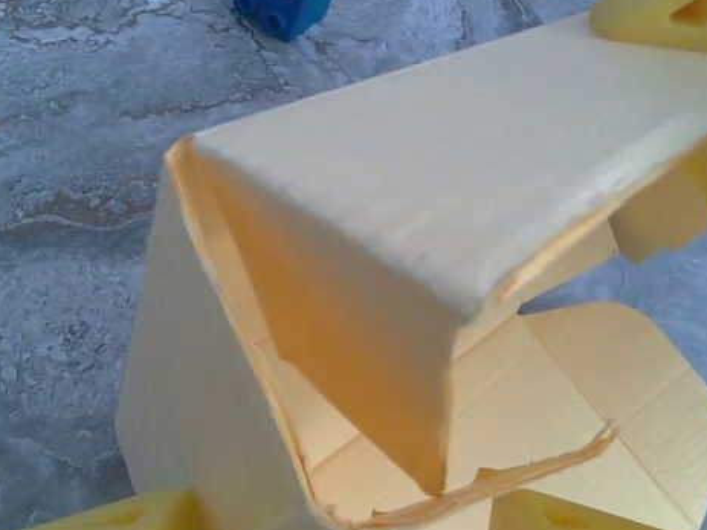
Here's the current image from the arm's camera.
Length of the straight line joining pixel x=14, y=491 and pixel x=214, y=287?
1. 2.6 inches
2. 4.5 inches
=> 2. 4.5 inches
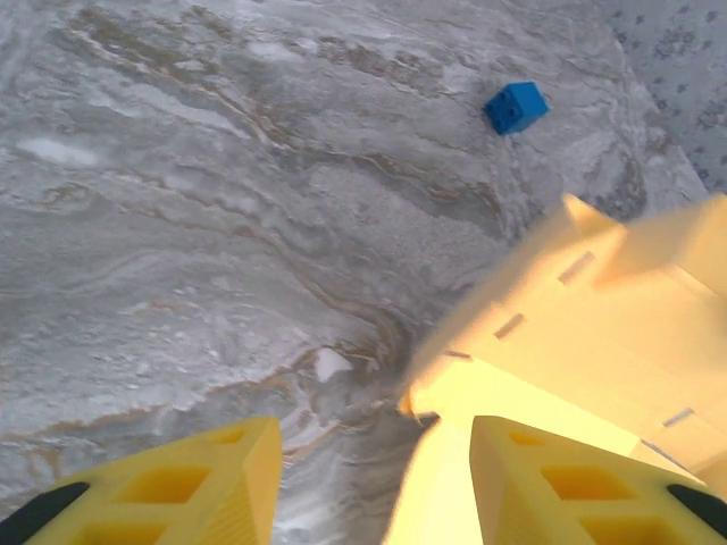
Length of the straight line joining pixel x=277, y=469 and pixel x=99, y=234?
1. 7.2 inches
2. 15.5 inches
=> 1. 7.2 inches
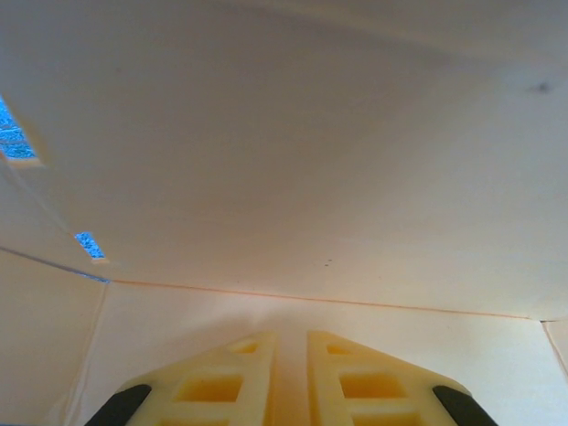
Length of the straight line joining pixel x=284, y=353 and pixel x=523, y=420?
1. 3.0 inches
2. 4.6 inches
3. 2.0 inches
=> 1. 3.0 inches
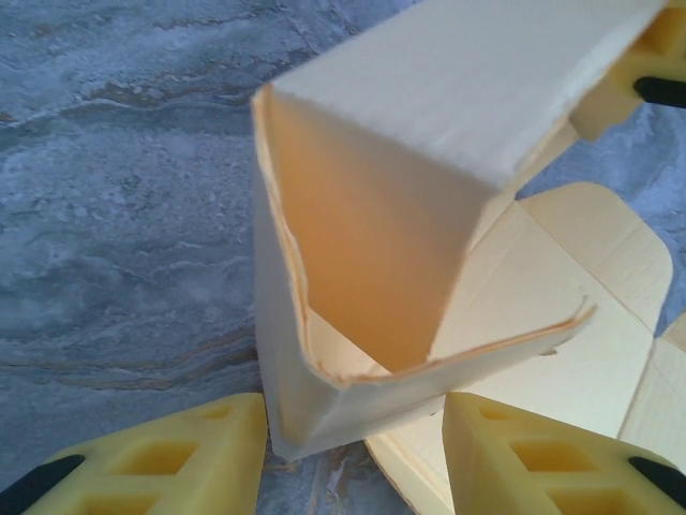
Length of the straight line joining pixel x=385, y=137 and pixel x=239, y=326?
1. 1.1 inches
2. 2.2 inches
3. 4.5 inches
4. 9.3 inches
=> 3. 4.5 inches
